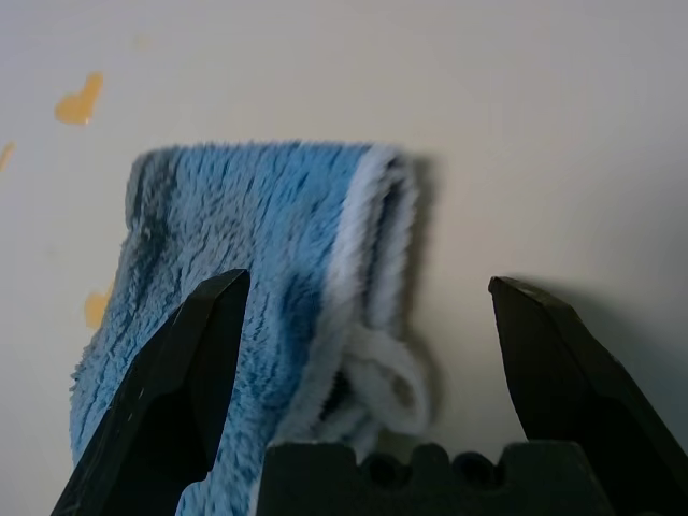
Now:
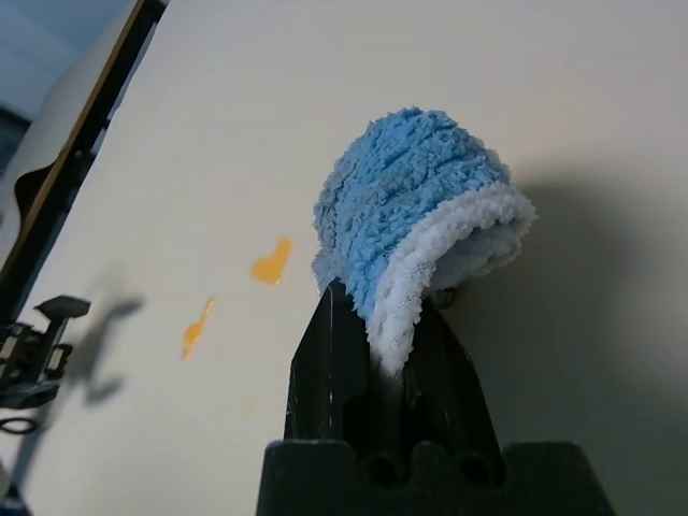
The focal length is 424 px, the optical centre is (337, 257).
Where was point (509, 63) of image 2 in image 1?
out of view
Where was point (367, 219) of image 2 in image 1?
moved
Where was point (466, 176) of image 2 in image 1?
moved
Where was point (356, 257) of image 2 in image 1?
moved
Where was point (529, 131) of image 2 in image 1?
out of view
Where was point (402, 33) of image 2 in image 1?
out of view
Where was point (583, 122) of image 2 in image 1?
out of view
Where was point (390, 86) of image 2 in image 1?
out of view
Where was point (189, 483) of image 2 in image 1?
out of view
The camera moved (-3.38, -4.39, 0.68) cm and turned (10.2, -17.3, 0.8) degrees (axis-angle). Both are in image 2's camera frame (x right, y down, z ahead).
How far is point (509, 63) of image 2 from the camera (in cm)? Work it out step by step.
Match in image 1: out of view, so can't triangulate
Estimated depth ≈ 24.8 cm
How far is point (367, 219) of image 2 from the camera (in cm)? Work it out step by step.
Match in image 1: it moved, so can't triangulate
Estimated depth ≈ 11.0 cm
